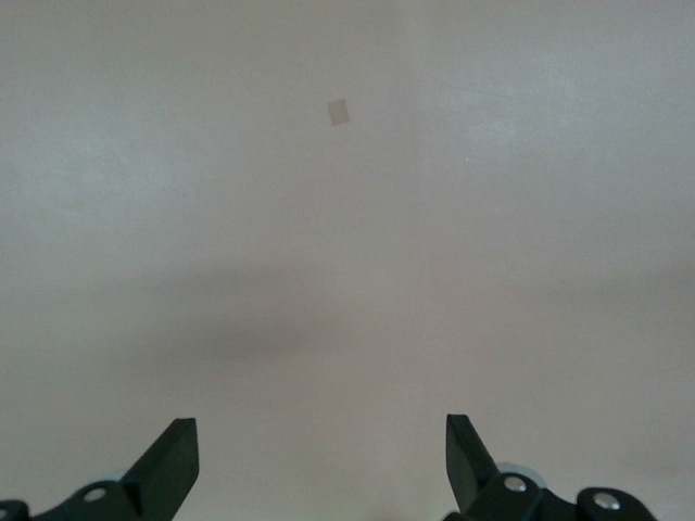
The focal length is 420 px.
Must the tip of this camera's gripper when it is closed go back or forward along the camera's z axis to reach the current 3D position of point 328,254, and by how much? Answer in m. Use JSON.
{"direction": "forward", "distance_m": 0.412}

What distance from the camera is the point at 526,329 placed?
1.928 feet

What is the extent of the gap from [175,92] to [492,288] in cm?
49.2

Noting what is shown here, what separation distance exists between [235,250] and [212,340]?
5.45 inches

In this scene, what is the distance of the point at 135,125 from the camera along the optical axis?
546 millimetres

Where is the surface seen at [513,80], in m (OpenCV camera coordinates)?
(0.202, -0.229, 0.520)

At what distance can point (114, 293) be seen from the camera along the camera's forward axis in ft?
1.953

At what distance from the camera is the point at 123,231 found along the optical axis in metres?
0.576

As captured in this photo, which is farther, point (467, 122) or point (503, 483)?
point (467, 122)

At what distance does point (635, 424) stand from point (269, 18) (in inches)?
29.63

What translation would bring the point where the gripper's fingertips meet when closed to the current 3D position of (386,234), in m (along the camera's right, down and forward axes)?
(0.058, -0.103, 0.403)

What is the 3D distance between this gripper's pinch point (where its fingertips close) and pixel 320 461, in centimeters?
53.6

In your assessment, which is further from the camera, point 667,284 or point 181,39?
point 667,284

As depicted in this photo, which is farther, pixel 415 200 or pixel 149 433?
pixel 149 433

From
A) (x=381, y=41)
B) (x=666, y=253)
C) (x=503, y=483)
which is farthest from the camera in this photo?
(x=666, y=253)

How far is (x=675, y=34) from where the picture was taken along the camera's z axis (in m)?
0.502

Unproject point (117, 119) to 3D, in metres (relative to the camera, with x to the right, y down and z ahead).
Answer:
(-0.304, -0.190, 0.545)

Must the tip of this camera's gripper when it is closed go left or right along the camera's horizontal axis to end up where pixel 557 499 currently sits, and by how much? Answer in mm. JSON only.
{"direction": "right", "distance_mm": 63}

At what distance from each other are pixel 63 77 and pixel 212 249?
285mm

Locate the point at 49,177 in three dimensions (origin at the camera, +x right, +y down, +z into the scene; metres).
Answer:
(-0.407, -0.119, 0.563)

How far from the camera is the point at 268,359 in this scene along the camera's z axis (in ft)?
2.006

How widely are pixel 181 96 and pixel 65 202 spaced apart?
0.219m

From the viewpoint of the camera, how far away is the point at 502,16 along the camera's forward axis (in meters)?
0.505

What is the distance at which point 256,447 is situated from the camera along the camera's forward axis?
641 millimetres

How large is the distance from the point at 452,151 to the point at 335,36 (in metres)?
0.204

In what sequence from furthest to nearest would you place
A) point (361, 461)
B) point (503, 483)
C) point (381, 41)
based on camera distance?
point (361, 461) > point (381, 41) > point (503, 483)

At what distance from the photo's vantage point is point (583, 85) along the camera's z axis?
517 millimetres
